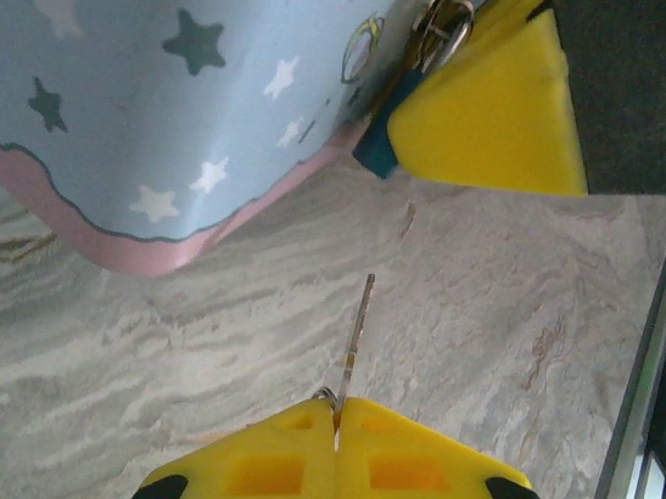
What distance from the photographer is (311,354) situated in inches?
7.07

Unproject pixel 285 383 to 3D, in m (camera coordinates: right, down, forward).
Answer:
(-0.017, 0.048, 0.169)

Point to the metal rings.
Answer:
(445, 23)

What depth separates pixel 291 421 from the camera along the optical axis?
0.081 metres

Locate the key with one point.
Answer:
(359,324)

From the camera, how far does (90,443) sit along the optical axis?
5.00 inches

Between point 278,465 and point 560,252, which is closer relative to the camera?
point 278,465

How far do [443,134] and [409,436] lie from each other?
6.3 cm

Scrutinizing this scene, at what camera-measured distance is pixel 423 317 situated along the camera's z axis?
0.225m

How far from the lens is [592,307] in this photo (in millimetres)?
342

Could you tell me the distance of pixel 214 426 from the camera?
5.89 inches

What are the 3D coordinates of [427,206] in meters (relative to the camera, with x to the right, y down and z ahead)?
(0.050, -0.023, 0.252)

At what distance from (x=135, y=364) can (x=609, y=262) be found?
374 millimetres

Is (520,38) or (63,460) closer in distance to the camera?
(520,38)

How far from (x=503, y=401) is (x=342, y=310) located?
0.365ft

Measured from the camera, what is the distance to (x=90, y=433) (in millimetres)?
128

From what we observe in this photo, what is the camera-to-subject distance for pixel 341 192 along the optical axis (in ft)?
0.704
